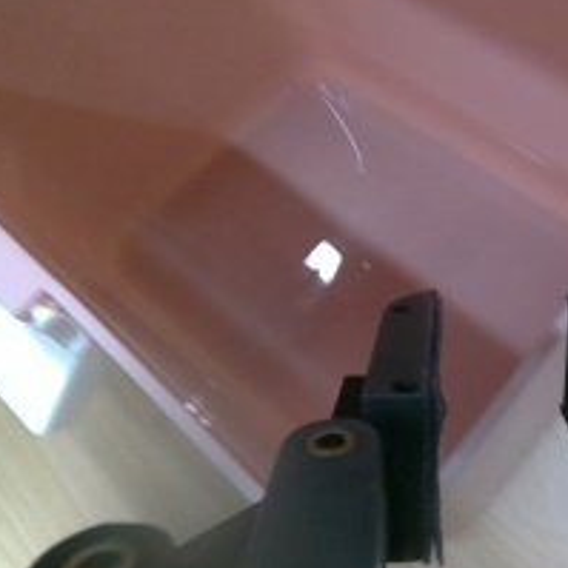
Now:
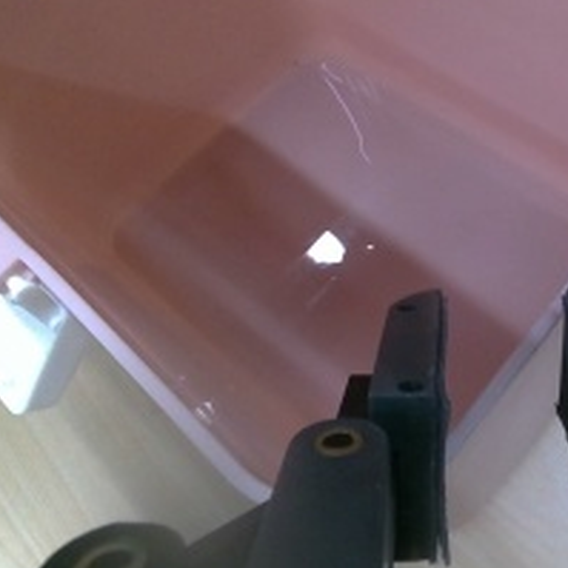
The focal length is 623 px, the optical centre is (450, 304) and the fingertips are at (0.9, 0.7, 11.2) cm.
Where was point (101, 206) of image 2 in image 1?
[105, 226]
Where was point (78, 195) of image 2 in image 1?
[82, 214]
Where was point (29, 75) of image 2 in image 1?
[37, 100]
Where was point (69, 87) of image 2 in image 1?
[75, 110]
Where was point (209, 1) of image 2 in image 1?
[210, 25]
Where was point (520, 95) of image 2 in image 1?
[513, 118]
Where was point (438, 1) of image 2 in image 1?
[432, 27]
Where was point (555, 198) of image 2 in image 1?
[548, 218]
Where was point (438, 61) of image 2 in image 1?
[432, 83]
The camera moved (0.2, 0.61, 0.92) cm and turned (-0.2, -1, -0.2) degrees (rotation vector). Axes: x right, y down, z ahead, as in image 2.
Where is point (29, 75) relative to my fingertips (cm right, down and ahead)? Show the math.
In image 1: (37, 100)
Lens distortion: small, but the parallax is too slight for a reliable depth
Depth by eye ≈ 22.2 cm
Right of the camera ≈ -15.2 cm
Down from the camera ≈ -8.3 cm
From the fingertips = (right, down, depth) − fingertips = (-15.2, -8.3, 22.2) − (0.9, 0.7, 11.2) = (-16.1, -9.0, 11.0) cm
Between the fingers? no
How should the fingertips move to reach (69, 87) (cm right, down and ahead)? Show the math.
In image 1: (75, 110)
Lens distortion: small, but the parallax is too slight for a reliable depth
Depth by eye ≈ 23.5 cm
Right of the camera ≈ -14.5 cm
Down from the camera ≈ -8.3 cm
From the fingertips = (right, down, depth) − fingertips = (-14.5, -8.3, 23.5) − (0.9, 0.7, 11.2) = (-15.4, -9.0, 12.3) cm
Between the fingers? no
